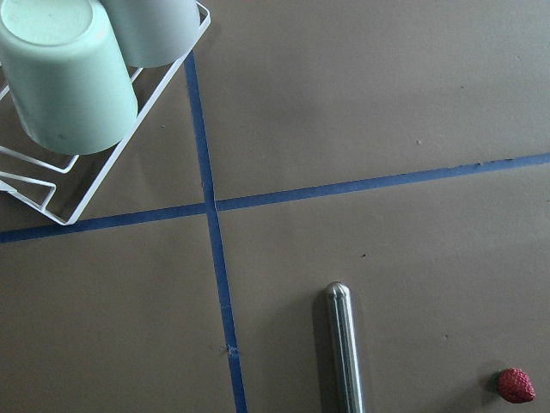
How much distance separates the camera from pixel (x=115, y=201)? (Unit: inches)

approx. 13.9 inches

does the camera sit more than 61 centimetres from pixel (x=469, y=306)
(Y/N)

N

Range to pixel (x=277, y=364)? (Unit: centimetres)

approx. 36.9 centimetres

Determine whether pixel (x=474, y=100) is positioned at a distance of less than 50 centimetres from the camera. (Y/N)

Y

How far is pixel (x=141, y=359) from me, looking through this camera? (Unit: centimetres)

approx. 35.5 centimetres

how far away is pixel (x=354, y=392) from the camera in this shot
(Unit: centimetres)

approx. 35.9 centimetres

